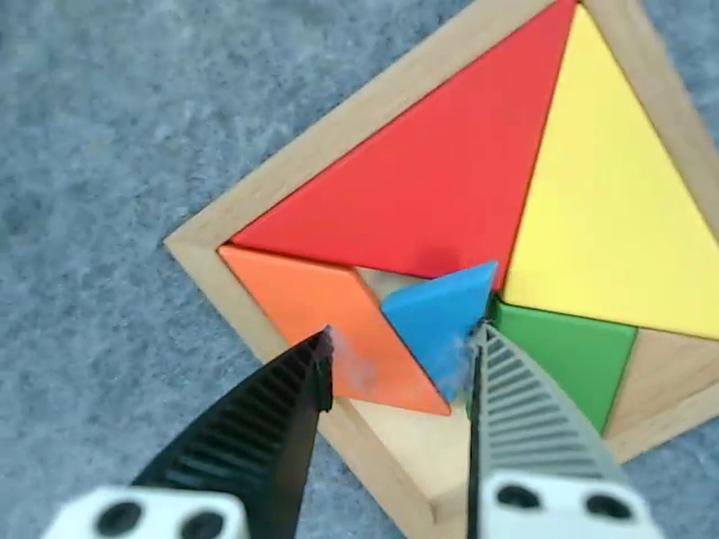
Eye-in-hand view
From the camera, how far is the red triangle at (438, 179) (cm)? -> About 11.6 cm.
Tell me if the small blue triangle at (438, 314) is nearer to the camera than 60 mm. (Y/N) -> N.
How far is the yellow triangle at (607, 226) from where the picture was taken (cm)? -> About 11.5 cm.
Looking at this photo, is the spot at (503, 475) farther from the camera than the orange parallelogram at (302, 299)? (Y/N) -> N.
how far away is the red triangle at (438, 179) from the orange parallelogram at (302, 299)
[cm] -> About 4.4 cm.
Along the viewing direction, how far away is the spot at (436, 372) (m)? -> About 0.129 m.
